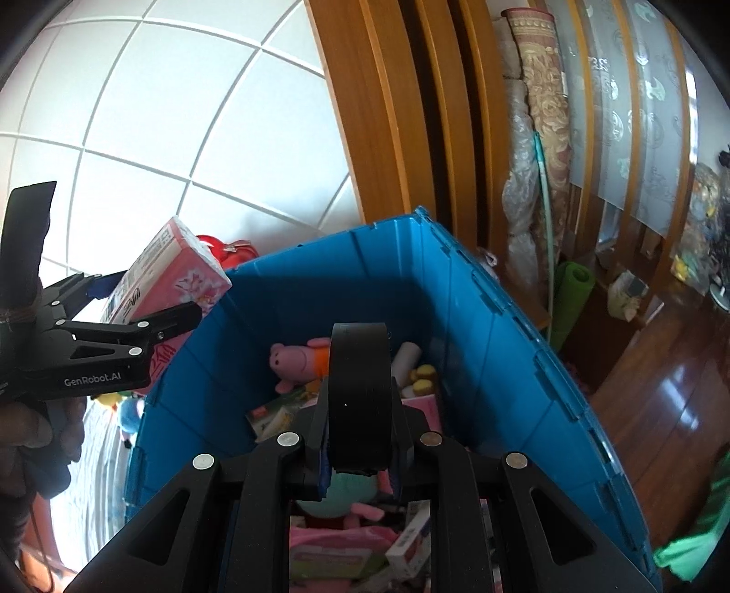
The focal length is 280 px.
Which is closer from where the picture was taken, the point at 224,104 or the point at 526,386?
the point at 526,386

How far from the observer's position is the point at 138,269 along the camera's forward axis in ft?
0.52

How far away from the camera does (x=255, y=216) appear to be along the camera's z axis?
0.76 metres

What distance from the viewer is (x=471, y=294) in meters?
0.29

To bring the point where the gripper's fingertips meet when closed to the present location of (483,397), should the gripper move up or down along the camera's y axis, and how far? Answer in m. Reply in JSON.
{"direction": "down", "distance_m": 0.066}

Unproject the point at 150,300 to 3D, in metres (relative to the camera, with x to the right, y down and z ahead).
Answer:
(-0.131, -0.007, 0.140)

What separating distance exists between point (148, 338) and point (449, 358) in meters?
0.38

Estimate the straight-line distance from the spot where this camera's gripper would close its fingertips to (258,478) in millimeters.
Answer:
79

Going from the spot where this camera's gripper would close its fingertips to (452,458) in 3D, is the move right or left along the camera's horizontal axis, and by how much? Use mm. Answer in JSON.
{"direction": "right", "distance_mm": 23}

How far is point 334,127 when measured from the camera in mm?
668

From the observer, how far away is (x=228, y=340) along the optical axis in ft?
1.50

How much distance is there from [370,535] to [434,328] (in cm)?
32.4

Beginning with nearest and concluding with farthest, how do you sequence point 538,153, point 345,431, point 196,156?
point 345,431 < point 196,156 < point 538,153

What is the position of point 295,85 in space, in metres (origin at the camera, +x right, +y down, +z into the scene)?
(-0.171, -0.608, 0.560)

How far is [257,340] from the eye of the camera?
518mm

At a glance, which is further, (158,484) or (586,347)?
(586,347)

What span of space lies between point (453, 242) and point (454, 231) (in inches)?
22.12

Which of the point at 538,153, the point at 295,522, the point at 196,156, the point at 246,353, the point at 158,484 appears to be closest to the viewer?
the point at 158,484

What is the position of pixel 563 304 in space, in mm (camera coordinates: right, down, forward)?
(881, -31, 987)

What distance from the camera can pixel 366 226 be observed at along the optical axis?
433mm

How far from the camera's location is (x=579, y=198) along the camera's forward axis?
83.6 cm

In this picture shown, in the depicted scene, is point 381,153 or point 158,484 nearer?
point 158,484

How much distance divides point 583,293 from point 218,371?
1.25 metres

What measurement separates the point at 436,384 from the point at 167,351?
1.306ft

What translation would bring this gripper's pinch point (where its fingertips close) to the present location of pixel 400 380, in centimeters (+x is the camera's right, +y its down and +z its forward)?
(7.4, 9.1, 37.6)

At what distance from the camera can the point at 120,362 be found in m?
0.10

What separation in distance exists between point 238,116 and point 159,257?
2.200 feet
